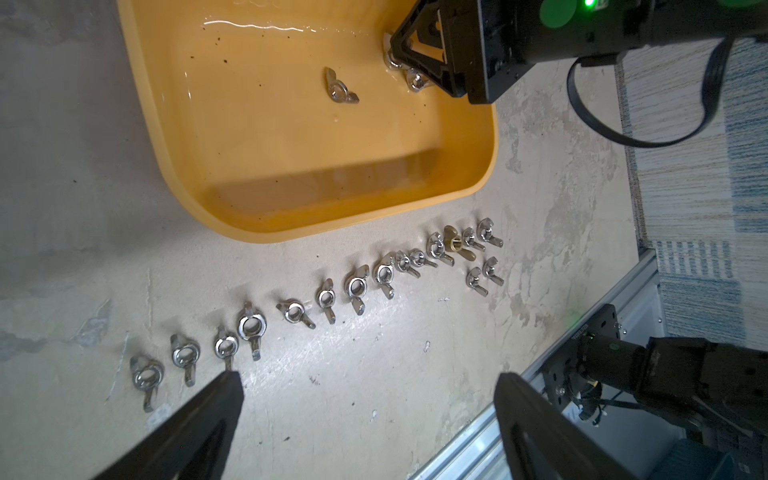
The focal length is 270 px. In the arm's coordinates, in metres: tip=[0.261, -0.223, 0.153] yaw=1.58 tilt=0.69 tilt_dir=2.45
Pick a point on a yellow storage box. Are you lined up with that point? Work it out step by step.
Yellow storage box: pixel (290, 199)
Where the gripper would land if lowered vertically: (292, 308)
Error right in the image ≈ -0.002 m
Error up in the image ≈ 0.080 m
Image right, in the arm's axes = (cos(yaw), sin(yaw)) = (cos(1.58), sin(1.58)) = (-0.009, 1.000)
Image up, in the arm's axes = (-sin(yaw), cos(yaw)) = (-1.000, -0.009)
Move = error right · image right + error up · image up = -0.002 · (-0.009, 1.000) + 0.080 · (-1.000, -0.009) = (-0.080, -0.003) m
Target = tip + move = (0.261, -0.223) + (-0.080, -0.003) = (0.181, -0.226) m
Distance to move = √((-0.080)² + (-0.003)²) = 0.080 m
Lined up (within 0.02 m)? 0.080 ≥ 0.02, so no
